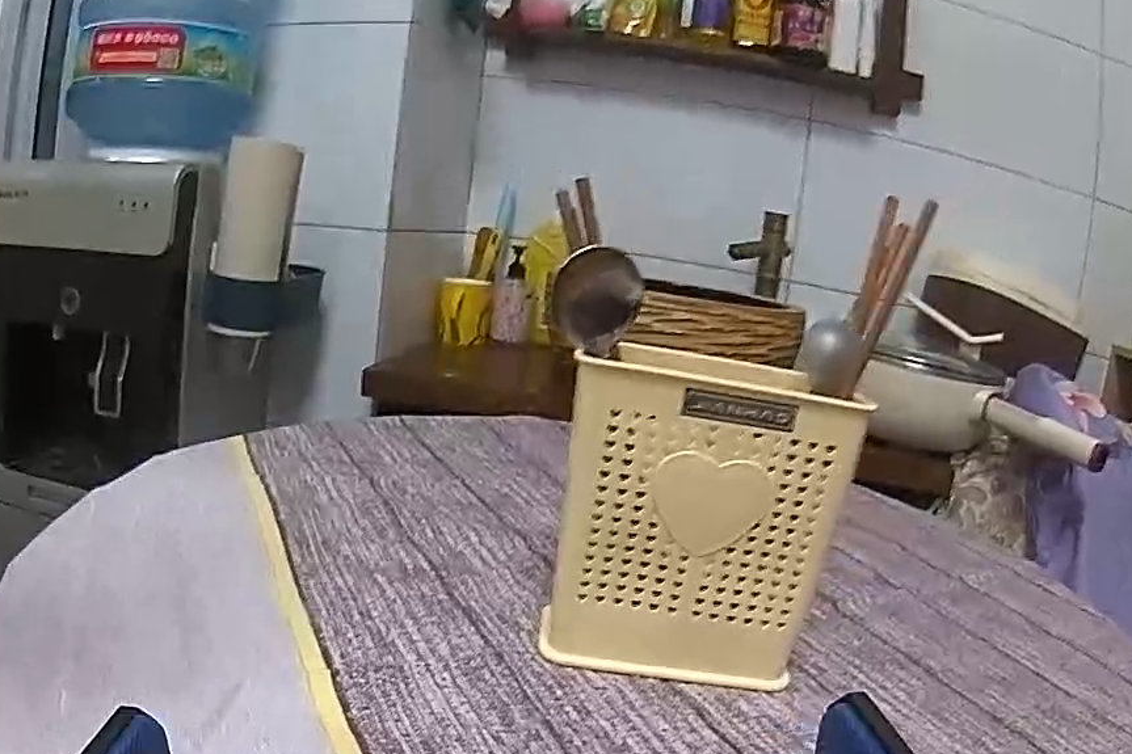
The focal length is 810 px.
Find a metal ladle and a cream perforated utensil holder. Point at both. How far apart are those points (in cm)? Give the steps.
Metal ladle: pixel (593, 303), depth ~ 34.6 cm
Cream perforated utensil holder: pixel (710, 475), depth ~ 35.5 cm
Offset in the image plane ~ 9.3 cm
Depth offset = 35.5 - 34.6 = 0.9 cm
Straight-line distance = sqrt(offset in the image plane**2 + depth offset**2) = sqrt(9.3**2 + 0.9**2) = 9.3 cm
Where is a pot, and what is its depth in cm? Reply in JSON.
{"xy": [935, 404], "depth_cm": 89.1}
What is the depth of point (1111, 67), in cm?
104.2
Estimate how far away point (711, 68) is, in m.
1.246
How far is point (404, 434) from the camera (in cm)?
74.6
